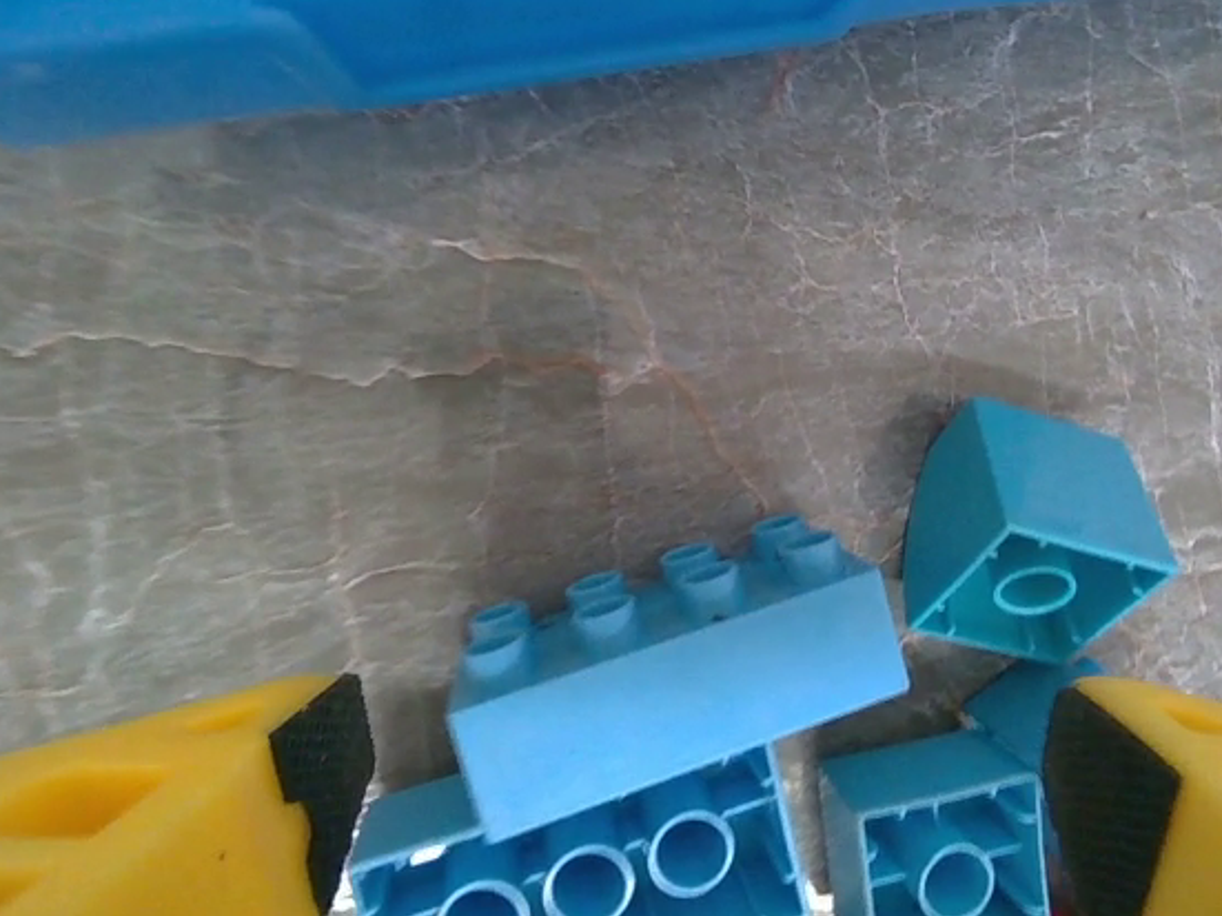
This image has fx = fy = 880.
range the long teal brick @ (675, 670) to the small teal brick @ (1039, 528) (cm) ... 5.8
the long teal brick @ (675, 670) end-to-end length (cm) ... 6.4
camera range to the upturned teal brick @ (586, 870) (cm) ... 13.2
